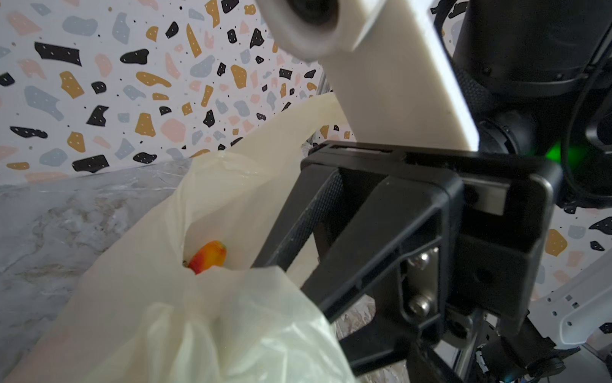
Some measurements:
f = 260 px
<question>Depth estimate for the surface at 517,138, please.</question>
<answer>That's 12.9 cm.</answer>
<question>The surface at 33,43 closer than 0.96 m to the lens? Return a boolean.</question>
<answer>True</answer>
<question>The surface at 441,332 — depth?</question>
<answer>It's 9.5 cm away.</answer>
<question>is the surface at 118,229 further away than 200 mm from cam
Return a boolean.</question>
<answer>True</answer>
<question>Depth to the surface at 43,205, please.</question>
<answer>Estimated at 43.9 cm.</answer>
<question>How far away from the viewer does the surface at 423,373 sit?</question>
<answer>The camera is 7.6 cm from the surface at 423,373.</answer>
